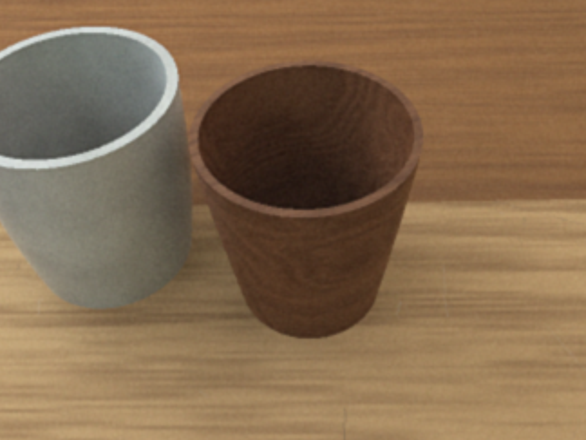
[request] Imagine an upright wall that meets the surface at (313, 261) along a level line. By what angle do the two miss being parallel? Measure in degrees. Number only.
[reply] 7
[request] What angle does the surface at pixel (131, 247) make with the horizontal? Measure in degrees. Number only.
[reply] 85
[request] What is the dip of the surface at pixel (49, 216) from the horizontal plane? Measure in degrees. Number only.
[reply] 88
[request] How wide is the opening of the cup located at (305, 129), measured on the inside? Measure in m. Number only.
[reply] 0.070
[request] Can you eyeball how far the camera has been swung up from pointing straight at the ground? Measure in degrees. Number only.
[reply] 41
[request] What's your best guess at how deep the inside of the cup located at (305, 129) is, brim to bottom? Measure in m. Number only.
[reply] 0.075
